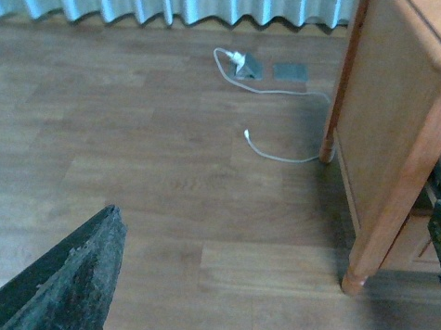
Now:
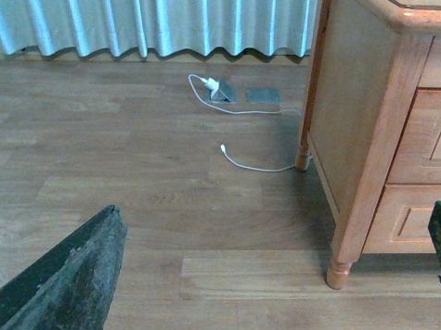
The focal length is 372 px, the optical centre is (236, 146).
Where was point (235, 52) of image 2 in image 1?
[263, 21]
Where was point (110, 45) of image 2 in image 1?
[135, 10]
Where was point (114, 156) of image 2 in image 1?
[138, 135]
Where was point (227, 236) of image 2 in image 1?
[247, 228]
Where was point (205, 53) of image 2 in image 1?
[232, 21]
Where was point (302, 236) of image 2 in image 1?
[319, 232]
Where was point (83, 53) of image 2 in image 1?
[107, 18]
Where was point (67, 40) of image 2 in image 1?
[92, 4]
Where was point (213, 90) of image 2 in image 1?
[238, 65]
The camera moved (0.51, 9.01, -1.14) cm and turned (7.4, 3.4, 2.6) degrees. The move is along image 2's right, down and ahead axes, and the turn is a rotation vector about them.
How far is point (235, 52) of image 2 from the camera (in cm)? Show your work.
In image 1: (263, 21)
Lens distortion: small
With the camera's turn undone = (263, 21) rotated by (-7.4, -3.4, -2.6) degrees = (236, 72)
Parallax in y = 72 - 52 = 20 px
Pixels from centre = 72 - 146 = -74 px
Depth = (focal length × move down - pixels from centre × move ahead) / parallax = (372 × 9.01 - (-74) × (-1.14)) / 20 = (3351.72 - 84.36) / 20 = 3267.36 / 20 = 163.4 cm
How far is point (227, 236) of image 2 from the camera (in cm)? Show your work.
In image 1: (247, 228)
Lens distortion: small
With the camera's turn undone = (247, 228) rotated by (-7.4, -3.4, -2.6) degrees = (230, 280)
Parallax in y = 280 - 236 = 44 px
Pixels from centre = 280 - 146 = 134 px
Depth = (focal length × move down - pixels from centre × move ahead) / parallax = (372 × 9.01 - 134 × (-1.14)) / 44 = (3351.72 - (-152.76)) / 44 = 3504.48 / 44 = 79.6 cm
